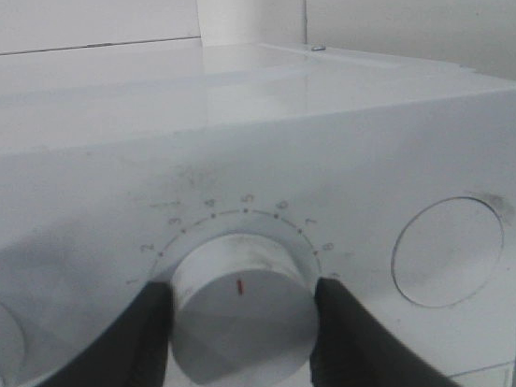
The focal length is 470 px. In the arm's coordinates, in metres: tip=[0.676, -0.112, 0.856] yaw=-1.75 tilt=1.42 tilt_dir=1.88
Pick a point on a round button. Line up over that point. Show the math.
Round button: pixel (447, 252)
Spot straight below the gripper: (237, 317)
Offset right in the picture ~ -0.010 m (as if seen from straight overhead; perspective puts the point's pixel right of the landing spot)
Offset up in the picture ~ -0.001 m
Picture right, in the arm's axes = (cos(yaw), sin(yaw)) = (cos(-1.75), sin(-1.75)) = (-0.178, -0.984)
Picture up, in the arm's axes = (-sin(yaw), cos(yaw)) = (0.984, -0.178)
Move = offset right * picture right + offset up * picture up = -0.010 * (-0.178, -0.984) + (-0.001) * (0.984, -0.178) = (0.001, 0.010) m
New position = tip + move = (0.676, -0.112) + (0.001, 0.010) = (0.677, -0.102) m
Distance to move = sqrt(0.001**2 + 0.010**2) = 0.010 m
Lined up before moving (within 0.02 m)? 0.010 < 0.02, so yes
